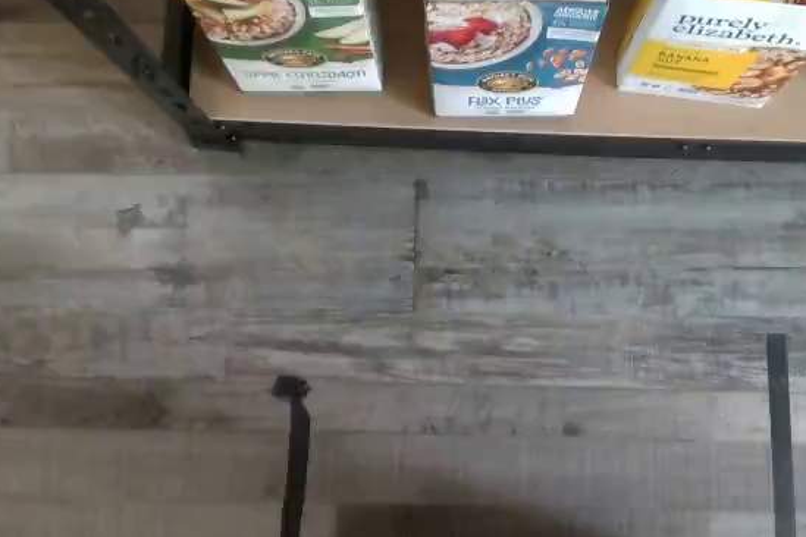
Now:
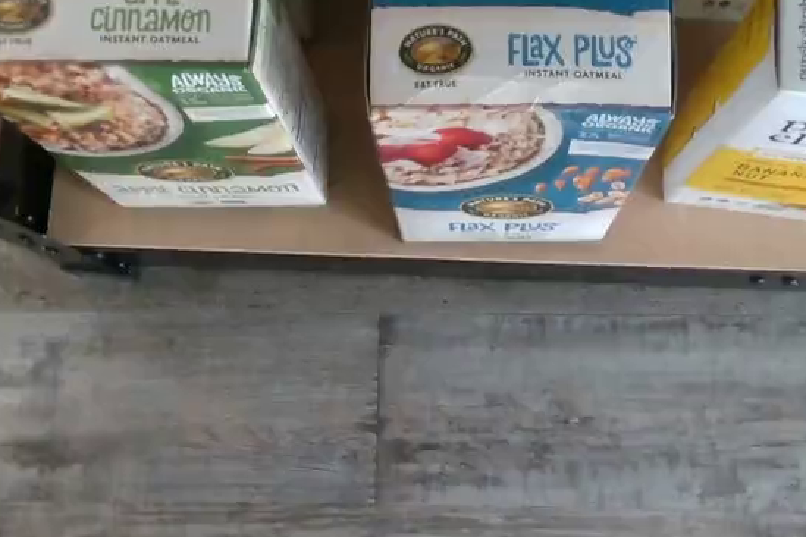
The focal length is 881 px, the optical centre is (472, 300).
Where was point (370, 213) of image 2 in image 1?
[412, 98]
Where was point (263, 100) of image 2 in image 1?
[357, 1]
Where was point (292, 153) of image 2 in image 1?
[367, 43]
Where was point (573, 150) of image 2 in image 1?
[549, 35]
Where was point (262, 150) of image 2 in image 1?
[349, 40]
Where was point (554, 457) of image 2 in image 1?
[540, 278]
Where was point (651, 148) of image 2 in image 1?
[597, 33]
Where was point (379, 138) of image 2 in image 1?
[430, 24]
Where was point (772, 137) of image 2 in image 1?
[675, 28]
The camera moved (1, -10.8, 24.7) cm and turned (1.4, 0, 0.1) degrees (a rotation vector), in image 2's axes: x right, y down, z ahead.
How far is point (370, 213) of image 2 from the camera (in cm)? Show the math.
Match in image 1: (412, 98)
Lens distortion: small
Corrected for the turn = (412, 98) rotated by (-1.4, 0, -0.1) degrees = (412, 121)
Shift in y = 121 - 213 = -92 px
Pixels from centre = 121 - 300 = -179 px
Depth = (focal length * move down - pixels from centre * move ahead) / shift = (881 * (-10.8) - (-179) * 24.7) / (-92) = (-9514.8 - (-4421.3)) / (-92) = -5093.5 / (-92) = 55.4 cm
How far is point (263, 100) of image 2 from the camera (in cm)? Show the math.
Match in image 1: (357, 1)
Lens distortion: small
Corrected for the turn = (357, 1) rotated by (-1.4, 0, -0.1) degrees = (357, 25)
Shift in x = 357 - 263 = 94 px
Pixels from centre = 357 - 472 = -115 px
Depth = (focal length * move right - pixels from centre * move ahead) / shift = (881 * 1 - (-115) * 24.7) / 94 = (881 - (-2840.5)) / 94 = 3721.5 / 94 = 39.6 cm
